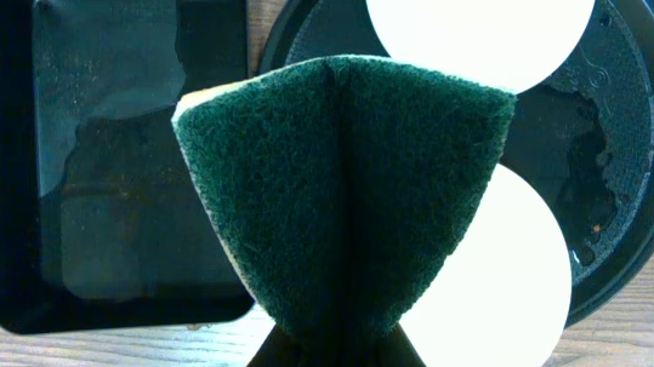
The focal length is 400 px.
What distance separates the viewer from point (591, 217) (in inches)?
13.19

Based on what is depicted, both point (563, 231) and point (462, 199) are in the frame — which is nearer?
point (462, 199)

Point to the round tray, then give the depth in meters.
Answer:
(630, 109), 0.333 meters

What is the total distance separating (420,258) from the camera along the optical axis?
72 mm

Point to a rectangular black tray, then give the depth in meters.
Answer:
(114,144), 0.318 meters

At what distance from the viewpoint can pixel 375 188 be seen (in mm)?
76

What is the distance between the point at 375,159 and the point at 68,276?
13.19 inches

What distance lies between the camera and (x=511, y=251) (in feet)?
1.035

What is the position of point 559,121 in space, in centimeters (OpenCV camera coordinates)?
(20.1, -5.3, 33.1)

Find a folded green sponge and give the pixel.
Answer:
[345,182]

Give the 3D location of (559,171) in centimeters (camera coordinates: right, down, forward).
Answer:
(20.1, -1.1, 33.3)

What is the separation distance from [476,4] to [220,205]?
32.4cm

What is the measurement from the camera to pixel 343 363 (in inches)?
2.99

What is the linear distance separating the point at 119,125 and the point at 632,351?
482 millimetres

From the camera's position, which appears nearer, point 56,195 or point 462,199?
point 462,199

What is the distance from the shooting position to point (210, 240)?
0.324 metres

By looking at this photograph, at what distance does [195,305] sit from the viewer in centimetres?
32.3

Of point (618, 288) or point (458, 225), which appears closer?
point (458, 225)

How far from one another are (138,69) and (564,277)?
0.376m

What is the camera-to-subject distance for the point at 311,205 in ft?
0.245
